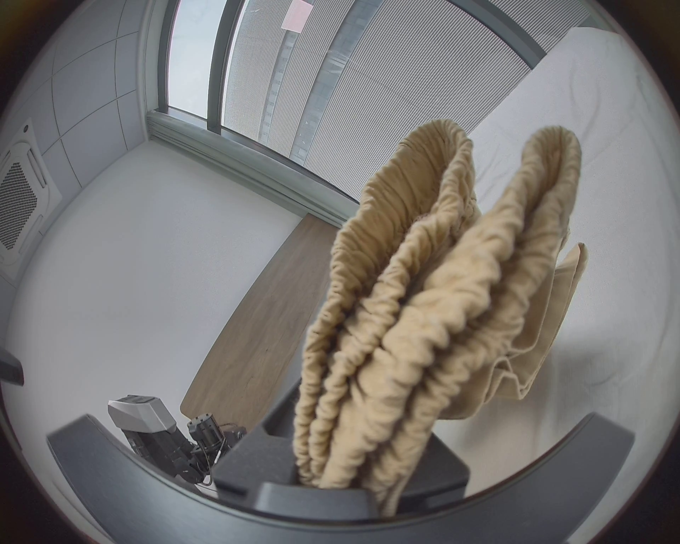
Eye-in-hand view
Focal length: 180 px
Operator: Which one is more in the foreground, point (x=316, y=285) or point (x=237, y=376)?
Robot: point (x=237, y=376)
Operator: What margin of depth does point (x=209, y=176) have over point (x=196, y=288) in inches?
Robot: 12.6
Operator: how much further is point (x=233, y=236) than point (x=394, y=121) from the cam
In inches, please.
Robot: 12.6
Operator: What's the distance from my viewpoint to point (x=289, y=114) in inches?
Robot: 37.2
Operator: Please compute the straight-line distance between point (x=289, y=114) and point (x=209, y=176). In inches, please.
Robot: 32.7
